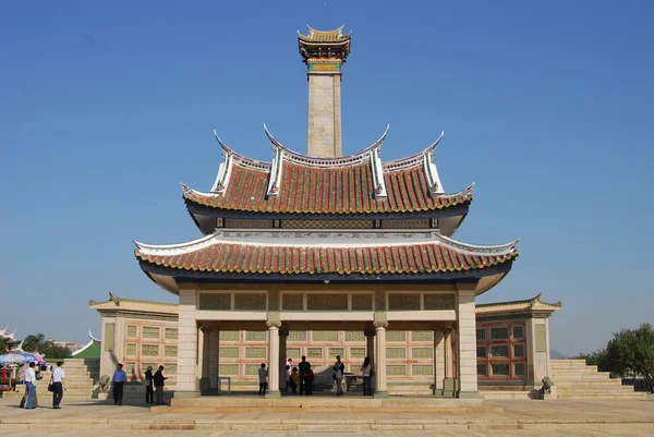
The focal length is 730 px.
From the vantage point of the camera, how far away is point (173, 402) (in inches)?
976

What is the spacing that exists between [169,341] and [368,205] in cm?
1729

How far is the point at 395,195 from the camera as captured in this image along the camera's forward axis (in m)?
28.7

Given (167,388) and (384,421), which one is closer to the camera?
(384,421)

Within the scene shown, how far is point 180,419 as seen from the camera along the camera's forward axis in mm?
21672

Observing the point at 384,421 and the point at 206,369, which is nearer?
the point at 384,421

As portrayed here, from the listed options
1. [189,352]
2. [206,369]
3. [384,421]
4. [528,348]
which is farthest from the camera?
[528,348]

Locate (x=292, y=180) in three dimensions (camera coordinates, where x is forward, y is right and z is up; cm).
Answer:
(2991, -141, 157)

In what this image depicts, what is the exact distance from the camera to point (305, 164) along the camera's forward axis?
30938mm

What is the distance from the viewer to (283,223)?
27.6 m

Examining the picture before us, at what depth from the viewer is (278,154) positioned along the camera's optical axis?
1195 inches

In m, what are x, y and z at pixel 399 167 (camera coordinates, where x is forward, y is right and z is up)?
(30.34, 3.03, 2.14)

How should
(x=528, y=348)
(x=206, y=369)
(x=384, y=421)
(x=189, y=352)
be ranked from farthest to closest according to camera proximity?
(x=528, y=348), (x=206, y=369), (x=189, y=352), (x=384, y=421)

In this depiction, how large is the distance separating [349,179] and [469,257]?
6606 mm

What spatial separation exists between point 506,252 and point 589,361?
47529 millimetres

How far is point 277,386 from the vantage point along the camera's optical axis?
84.8 feet

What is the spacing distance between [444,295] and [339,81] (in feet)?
61.3

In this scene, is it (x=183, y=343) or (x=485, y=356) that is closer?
(x=183, y=343)

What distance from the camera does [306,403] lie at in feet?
81.6

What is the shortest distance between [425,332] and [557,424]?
19.2 meters

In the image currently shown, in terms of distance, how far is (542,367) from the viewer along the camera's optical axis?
37312 mm

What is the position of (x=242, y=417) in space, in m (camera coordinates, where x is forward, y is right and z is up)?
(21.97, -2.55, -6.03)

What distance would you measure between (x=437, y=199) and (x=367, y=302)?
4905 mm
